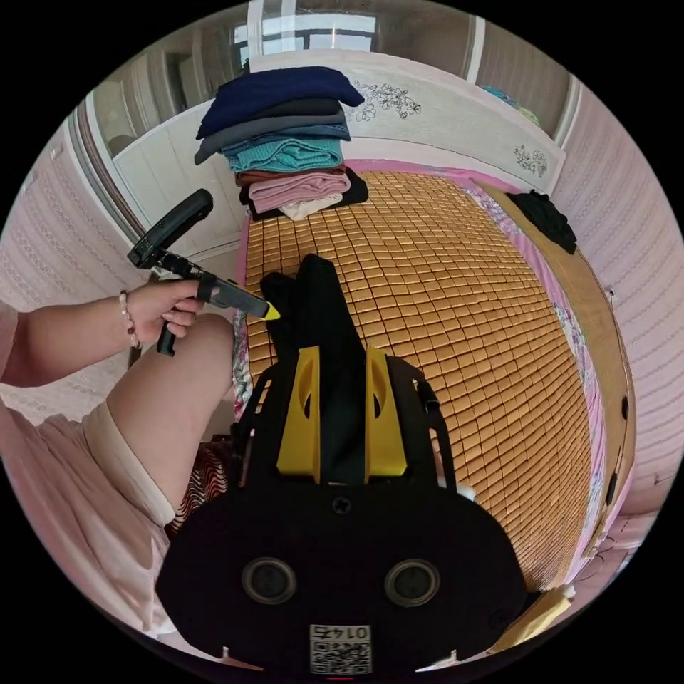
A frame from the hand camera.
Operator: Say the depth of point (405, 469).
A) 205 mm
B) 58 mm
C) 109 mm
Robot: B)
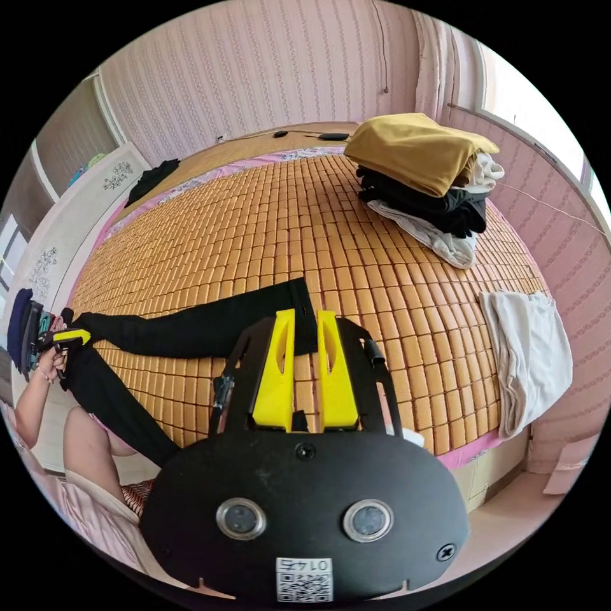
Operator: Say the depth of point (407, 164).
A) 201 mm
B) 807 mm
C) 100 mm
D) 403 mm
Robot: A)
